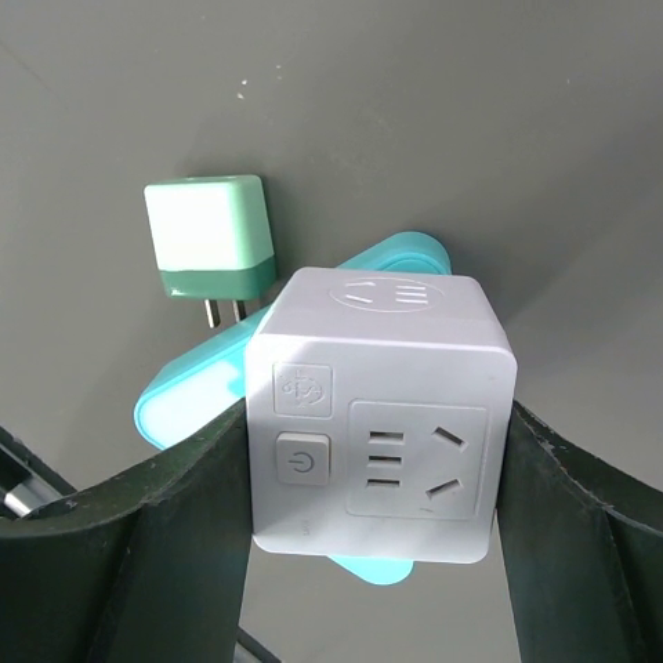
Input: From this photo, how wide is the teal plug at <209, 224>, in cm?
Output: Something like 4 centimetres.
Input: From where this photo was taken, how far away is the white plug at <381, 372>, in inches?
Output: Its depth is about 4 inches.
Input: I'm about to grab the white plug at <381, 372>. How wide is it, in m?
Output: 0.06 metres wide.
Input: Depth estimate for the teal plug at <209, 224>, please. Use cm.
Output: 20 centimetres or so.
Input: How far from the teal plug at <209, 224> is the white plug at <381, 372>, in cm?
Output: Somewhere around 12 centimetres.
